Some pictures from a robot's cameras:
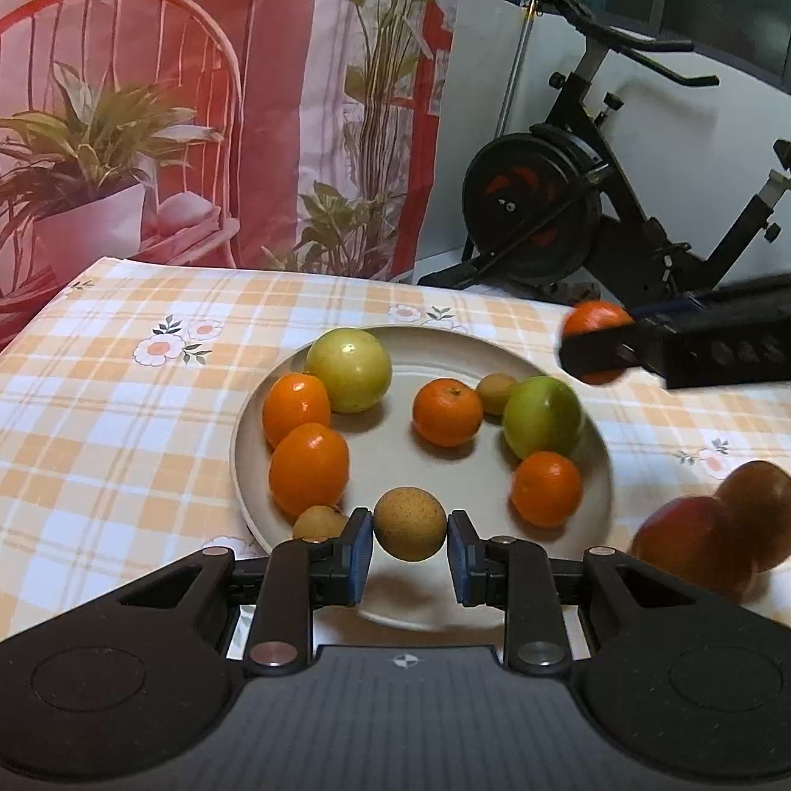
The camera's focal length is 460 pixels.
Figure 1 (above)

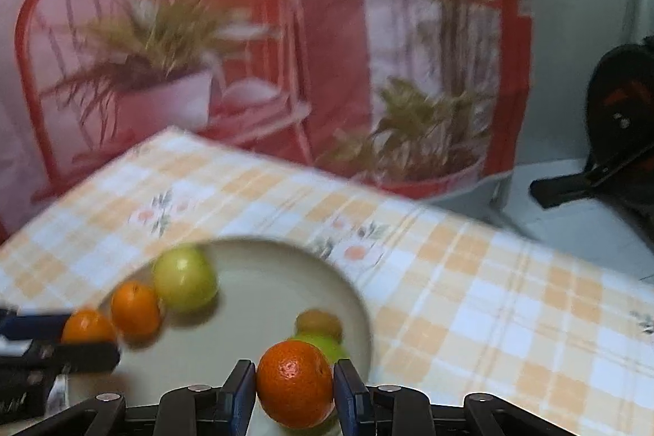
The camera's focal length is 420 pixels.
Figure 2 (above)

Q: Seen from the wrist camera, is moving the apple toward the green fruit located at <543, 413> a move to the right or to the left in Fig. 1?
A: Right.
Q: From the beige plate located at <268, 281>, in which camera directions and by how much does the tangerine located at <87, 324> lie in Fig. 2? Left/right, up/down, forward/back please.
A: 3.8 in left / 0.9 in down / 3.5 in back.
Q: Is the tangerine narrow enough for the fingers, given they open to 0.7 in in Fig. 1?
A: No.
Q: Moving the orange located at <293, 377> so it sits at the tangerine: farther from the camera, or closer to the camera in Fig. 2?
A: Farther.
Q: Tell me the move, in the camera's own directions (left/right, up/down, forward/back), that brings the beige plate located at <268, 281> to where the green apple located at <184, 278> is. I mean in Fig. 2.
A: 2.1 in left / 0.1 in up / 1.2 in back.
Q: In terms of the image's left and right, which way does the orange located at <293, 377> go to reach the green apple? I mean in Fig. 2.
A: Left.
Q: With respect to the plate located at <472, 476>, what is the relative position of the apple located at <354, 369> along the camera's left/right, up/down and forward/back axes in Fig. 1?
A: 2.5 in left / 2.2 in up / 0.2 in back.
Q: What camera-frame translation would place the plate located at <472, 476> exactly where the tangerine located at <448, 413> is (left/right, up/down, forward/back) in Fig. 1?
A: 0.5 in left / 1.3 in up / 0.3 in back.
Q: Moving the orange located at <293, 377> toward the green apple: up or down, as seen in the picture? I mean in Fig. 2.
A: Up.
